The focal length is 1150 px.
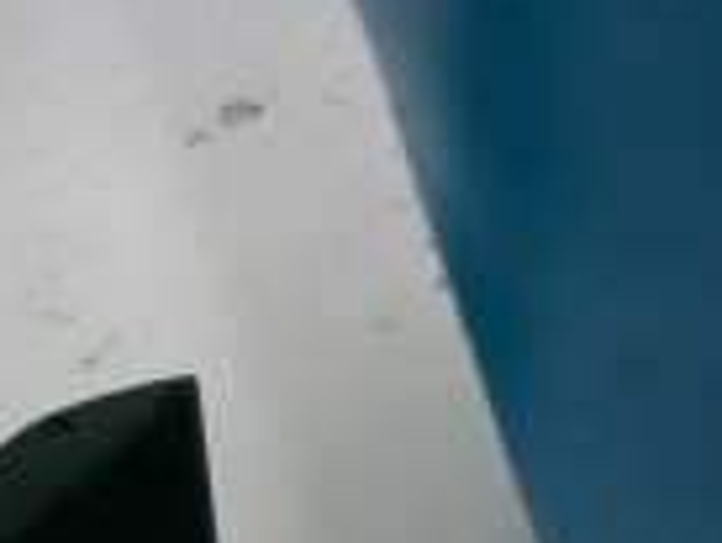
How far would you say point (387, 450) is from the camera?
19.2cm

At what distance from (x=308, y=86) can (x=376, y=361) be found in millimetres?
71

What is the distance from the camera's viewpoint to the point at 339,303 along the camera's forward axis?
213mm

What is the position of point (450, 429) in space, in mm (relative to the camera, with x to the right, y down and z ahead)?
(15, 26, 191)

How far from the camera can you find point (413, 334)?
205mm

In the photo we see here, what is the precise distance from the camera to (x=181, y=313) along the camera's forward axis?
0.726ft

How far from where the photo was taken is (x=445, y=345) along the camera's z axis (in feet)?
0.661

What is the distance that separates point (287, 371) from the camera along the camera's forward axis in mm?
208

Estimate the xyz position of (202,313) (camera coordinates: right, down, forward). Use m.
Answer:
(-0.027, 0.008, 0.220)

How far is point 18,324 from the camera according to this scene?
0.231 m

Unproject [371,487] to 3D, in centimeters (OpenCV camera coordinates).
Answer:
(0.2, 3.5, 18.9)

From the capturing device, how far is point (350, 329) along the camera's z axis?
209 mm

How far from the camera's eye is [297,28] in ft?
0.853

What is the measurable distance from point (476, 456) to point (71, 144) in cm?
11.6
